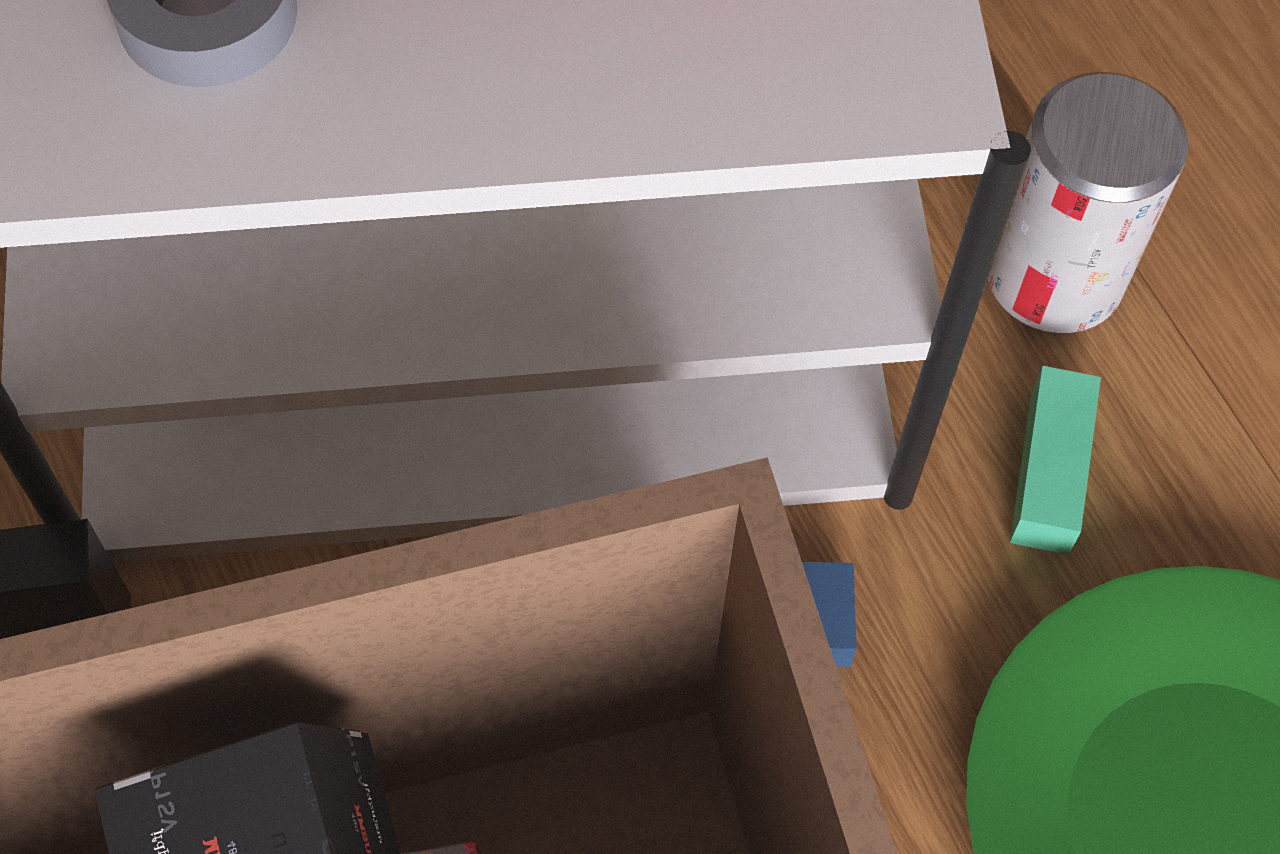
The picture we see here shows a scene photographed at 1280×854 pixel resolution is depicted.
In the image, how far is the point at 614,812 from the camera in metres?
0.837

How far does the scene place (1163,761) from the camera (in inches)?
33.44

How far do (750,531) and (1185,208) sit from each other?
1.161 m

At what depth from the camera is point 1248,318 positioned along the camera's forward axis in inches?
65.65

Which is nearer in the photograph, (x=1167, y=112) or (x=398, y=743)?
(x=398, y=743)

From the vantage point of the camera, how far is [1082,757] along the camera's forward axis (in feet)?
2.787

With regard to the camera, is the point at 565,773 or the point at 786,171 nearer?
the point at 786,171

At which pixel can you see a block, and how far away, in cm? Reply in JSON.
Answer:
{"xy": [1055, 460], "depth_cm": 88.6}

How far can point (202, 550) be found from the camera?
88.3 centimetres

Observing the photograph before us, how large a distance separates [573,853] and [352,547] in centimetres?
16.9

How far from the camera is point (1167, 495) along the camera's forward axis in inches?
35.77

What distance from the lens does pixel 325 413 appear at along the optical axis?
0.904 metres

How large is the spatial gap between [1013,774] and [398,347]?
309mm

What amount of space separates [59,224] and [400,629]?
0.173m

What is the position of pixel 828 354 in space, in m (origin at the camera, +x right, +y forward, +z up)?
(0.073, 0.776, 0.028)

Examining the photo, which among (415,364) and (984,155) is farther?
(415,364)

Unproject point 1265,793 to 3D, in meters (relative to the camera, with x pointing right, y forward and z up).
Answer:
(0.262, 0.844, -0.154)

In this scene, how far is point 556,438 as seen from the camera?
90.0 centimetres
